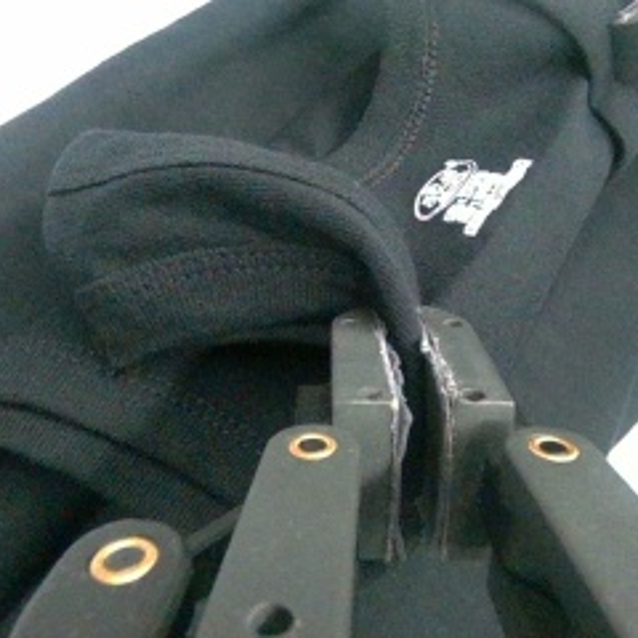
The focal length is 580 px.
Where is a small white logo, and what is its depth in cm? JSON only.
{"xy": [474, 195], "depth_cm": 16.2}
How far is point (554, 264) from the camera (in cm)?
17.1
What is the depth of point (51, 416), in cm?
10.6
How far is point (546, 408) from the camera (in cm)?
19.7
